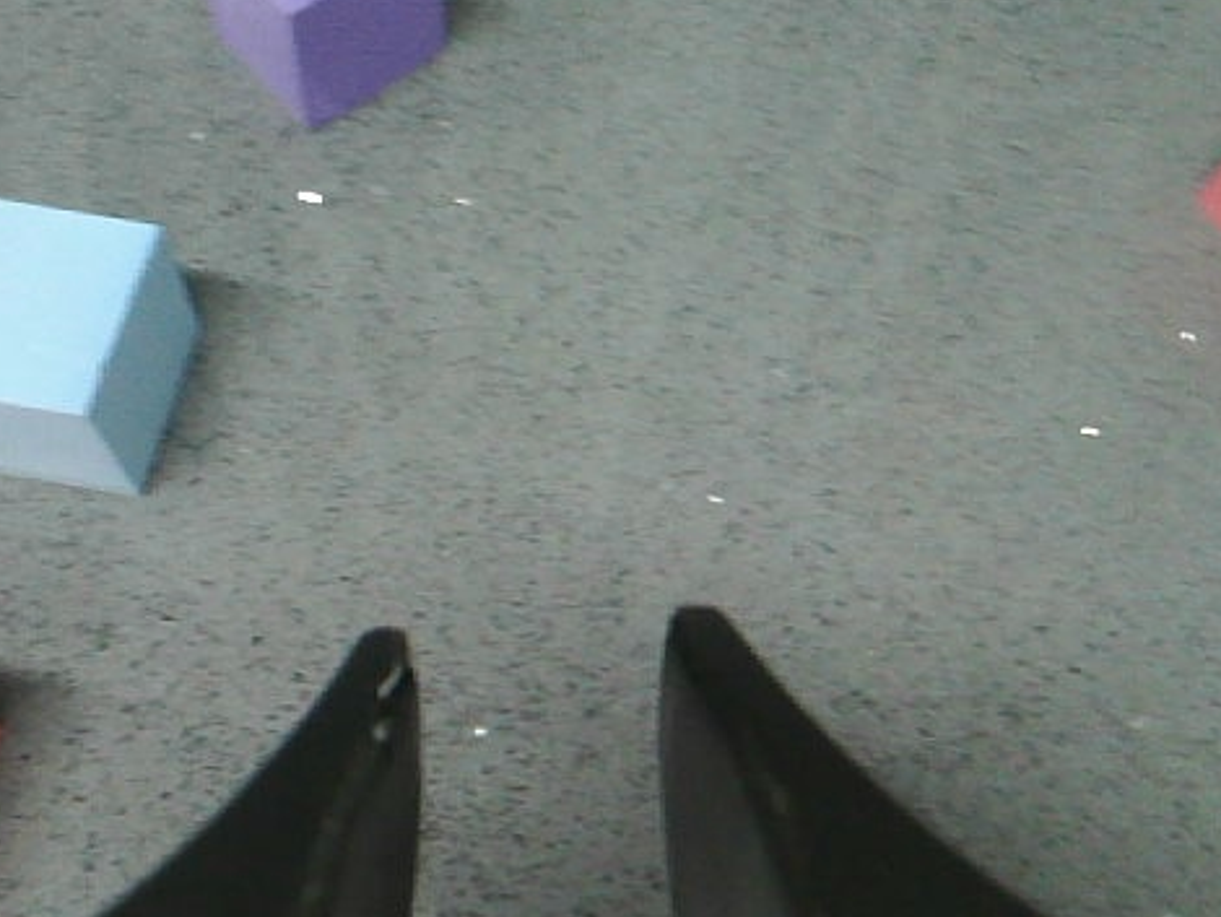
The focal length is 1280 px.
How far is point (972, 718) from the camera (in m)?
0.366
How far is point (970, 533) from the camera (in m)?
0.391
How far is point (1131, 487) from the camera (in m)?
0.401
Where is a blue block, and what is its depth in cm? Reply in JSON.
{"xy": [29, 351], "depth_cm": 33.4}
